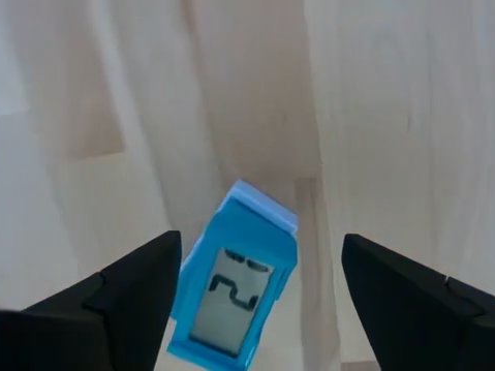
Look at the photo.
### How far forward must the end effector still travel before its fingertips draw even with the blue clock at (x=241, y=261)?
about 1.0 centimeters

